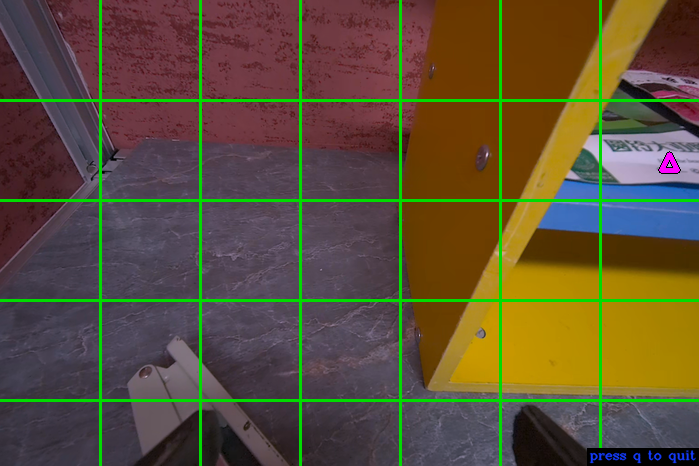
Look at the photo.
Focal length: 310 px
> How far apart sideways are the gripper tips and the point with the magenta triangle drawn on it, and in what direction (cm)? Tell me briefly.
Maybe 13.0 cm to the right.
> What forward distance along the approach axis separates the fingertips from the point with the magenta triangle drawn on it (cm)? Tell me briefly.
7.0 cm from the fingertips.
